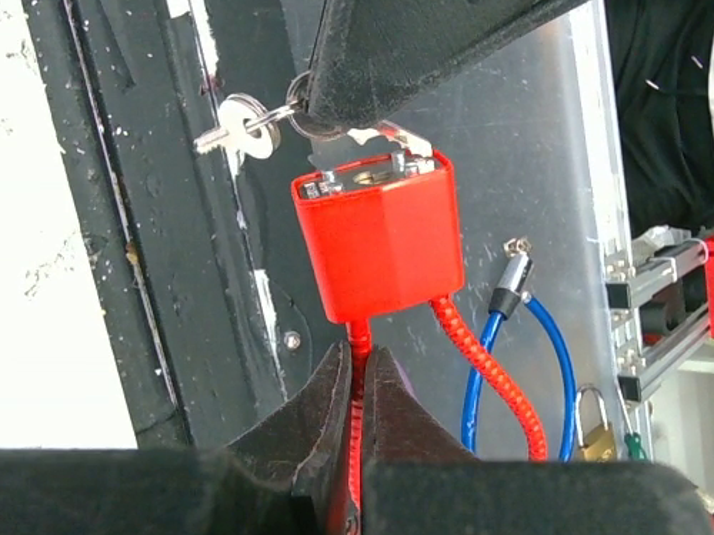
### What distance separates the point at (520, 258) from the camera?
19.6 inches.

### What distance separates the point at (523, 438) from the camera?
20.5 inches.

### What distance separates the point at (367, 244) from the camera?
4.6 inches.

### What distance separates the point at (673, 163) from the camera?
34.1 inches.

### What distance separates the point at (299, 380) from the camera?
14.1 inches.

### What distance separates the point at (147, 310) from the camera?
12.1 inches.

